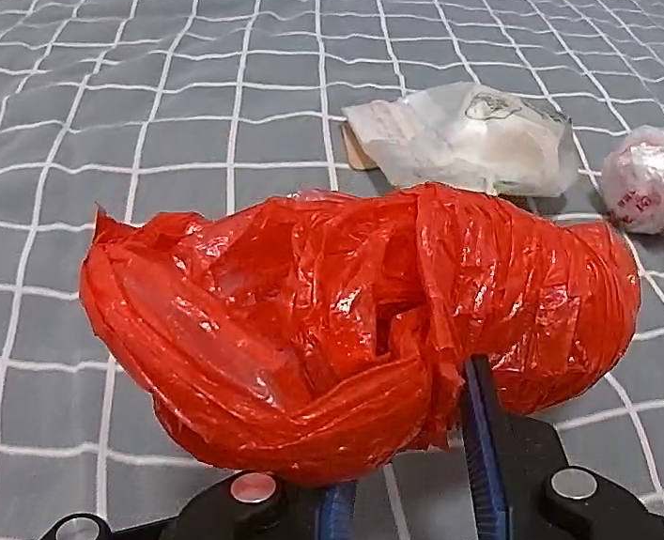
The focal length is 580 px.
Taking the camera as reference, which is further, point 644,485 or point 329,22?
point 329,22

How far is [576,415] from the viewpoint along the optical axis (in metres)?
0.197

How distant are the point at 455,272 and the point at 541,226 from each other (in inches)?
1.24

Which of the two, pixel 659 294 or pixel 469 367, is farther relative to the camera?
pixel 659 294

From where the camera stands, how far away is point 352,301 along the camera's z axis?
0.353ft

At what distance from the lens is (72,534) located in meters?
0.072

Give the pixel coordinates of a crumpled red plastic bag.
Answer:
[360, 313]

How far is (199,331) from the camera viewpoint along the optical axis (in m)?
0.098

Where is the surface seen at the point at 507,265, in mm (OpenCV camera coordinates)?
(39, -1, 124)

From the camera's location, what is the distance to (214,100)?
1.031 feet

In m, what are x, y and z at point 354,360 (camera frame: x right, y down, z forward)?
(0.004, 0.016, 0.100)

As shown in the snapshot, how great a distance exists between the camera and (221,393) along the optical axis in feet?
0.302

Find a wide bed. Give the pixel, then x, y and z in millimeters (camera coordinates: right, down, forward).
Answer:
[40,78], at (-190, -118, 323)

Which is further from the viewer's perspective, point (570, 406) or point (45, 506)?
point (570, 406)

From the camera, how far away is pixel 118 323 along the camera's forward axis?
0.320 ft

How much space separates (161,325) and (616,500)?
0.258 feet

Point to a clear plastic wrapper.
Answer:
(472, 139)

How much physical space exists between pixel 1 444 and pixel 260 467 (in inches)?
5.85

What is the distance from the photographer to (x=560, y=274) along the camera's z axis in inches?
5.05

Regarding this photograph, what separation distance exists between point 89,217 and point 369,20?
26.1 cm
